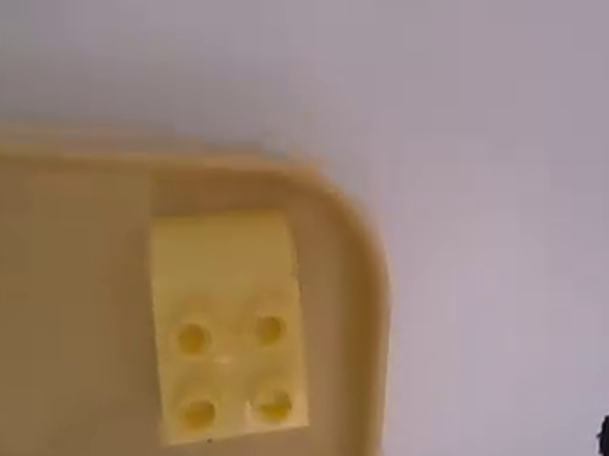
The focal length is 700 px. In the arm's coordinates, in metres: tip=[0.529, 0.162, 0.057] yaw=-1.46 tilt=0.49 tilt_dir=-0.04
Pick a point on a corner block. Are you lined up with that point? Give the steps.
Corner block: pixel (229, 334)
Where the gripper would land: (257, 335)
Gap right in the picture ≈ -0.006 m
Gap up in the picture ≈ 0.000 m
Picture right, in the arm's axes = (cos(yaw), sin(yaw)) = (cos(-1.46), sin(-1.46)) = (0.111, -0.994)
Picture up, in the arm's axes = (-sin(yaw), cos(yaw)) = (0.994, 0.111)
Move = gap right × picture right + gap up × picture up = -0.006 × (0.111, -0.994) + 0.000 × (0.994, 0.111) = (-0.001, 0.006) m
Goal = tip + move = (0.529, 0.162) + (-0.001, 0.006) = (0.528, 0.168) m
Distance to move = √((-0.001)² + 0.006²) = 0.006 m
Lined up (within 0.02 m)? 0.006 < 0.02, so yes
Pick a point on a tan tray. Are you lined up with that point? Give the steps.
Tan tray: pixel (363, 307)
Where the gripper would land: (257, 335)
Gap right in the picture ≈ 0.027 m
Gap up in the picture ≈ 0.002 m
Picture right, in the arm's axes = (cos(yaw), sin(yaw)) = (cos(-1.46), sin(-1.46)) = (0.111, -0.994)
Picture up, in the arm's axes = (-sin(yaw), cos(yaw)) = (0.994, 0.111)
Move = gap right × picture right + gap up × picture up = 0.027 × (0.111, -0.994) + 0.002 × (0.994, 0.111) = (0.005, -0.027) m
Goal = tip + move = (0.529, 0.162) + (0.005, -0.027) = (0.534, 0.135) m
Distance to move = √(0.005² + (-0.027)²) = 0.027 m
Lined up (within 0.02 m)? 0.027 ≥ 0.02, so no
